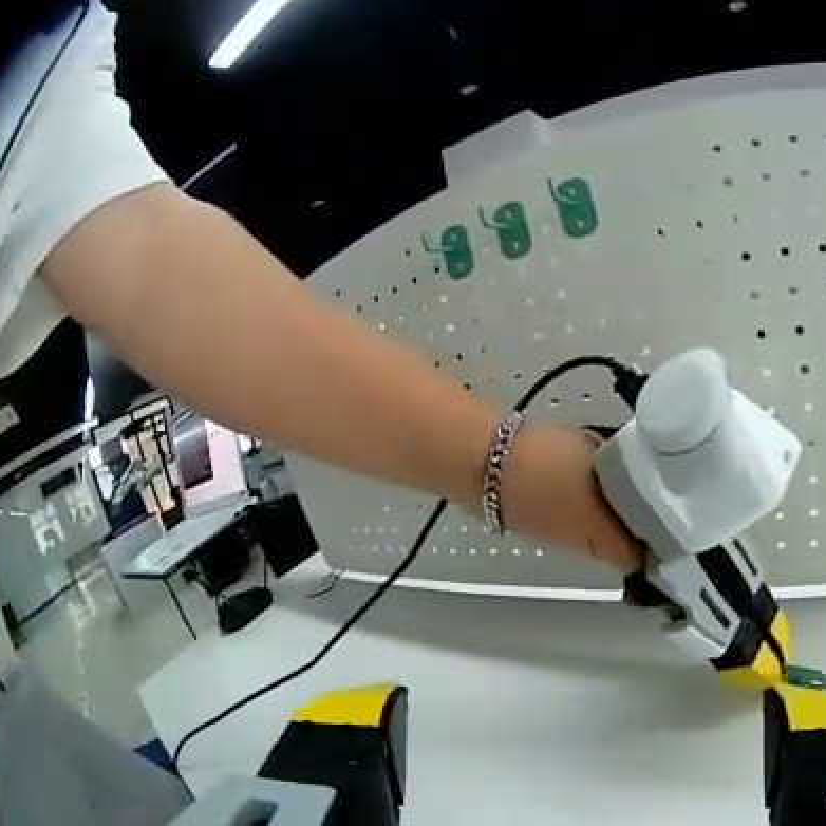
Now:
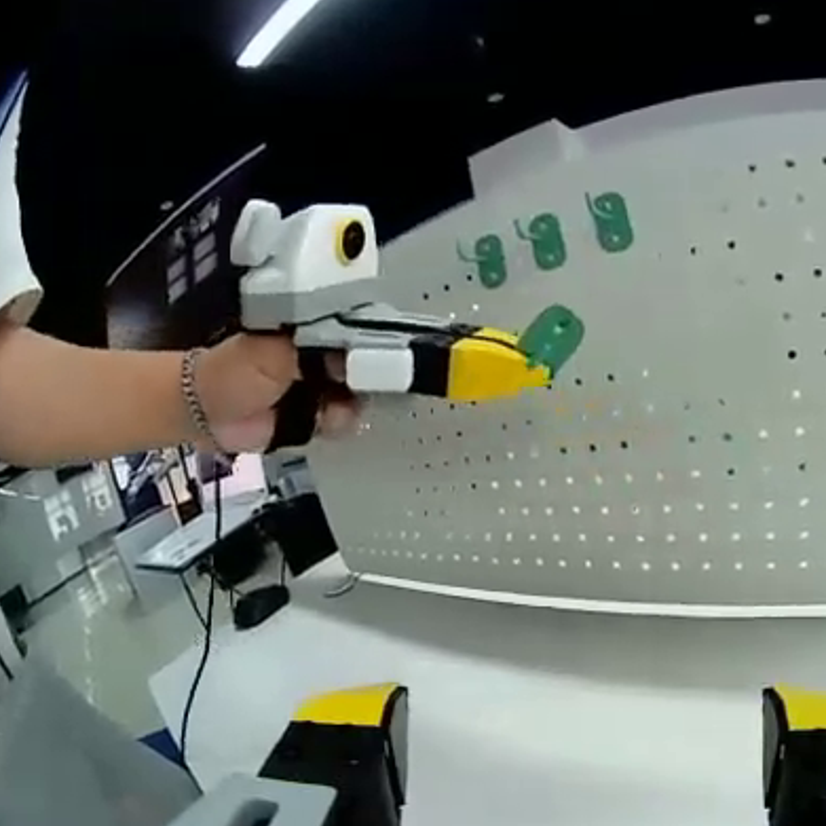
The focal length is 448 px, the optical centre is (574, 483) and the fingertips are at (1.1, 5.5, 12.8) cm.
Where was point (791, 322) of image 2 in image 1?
[759, 301]
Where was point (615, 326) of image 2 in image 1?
[582, 312]
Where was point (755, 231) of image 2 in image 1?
[721, 211]
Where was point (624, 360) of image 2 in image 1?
[590, 345]
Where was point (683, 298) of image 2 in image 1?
[649, 281]
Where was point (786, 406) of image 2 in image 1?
[757, 385]
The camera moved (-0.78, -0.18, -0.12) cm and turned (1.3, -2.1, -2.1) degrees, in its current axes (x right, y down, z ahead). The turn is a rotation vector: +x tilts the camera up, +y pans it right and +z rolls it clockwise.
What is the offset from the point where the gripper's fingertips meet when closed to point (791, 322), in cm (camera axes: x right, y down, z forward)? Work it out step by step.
Match in image 1: (759, 301)
Lens distortion: too large to triangulate
Depth by eye ≈ 25.0 cm
Right of the camera ≈ 13.9 cm
Down from the camera ≈ -10.3 cm
From the fingertips = (right, down, depth) − fingertips = (13.9, -10.3, 25.0) − (1.1, 5.5, 12.8) = (12.8, -15.8, 12.2) cm
Is that point where the fingertips would close? no
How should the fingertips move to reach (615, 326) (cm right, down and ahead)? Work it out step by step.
Match in image 1: (582, 312)
Lens distortion: too large to triangulate
Depth by eye ≈ 30.1 cm
Right of the camera ≈ 2.9 cm
Down from the camera ≈ -11.1 cm
From the fingertips = (right, down, depth) − fingertips = (2.9, -11.1, 30.1) − (1.1, 5.5, 12.8) = (1.8, -16.6, 17.3) cm
Is that point where the fingertips would close? no
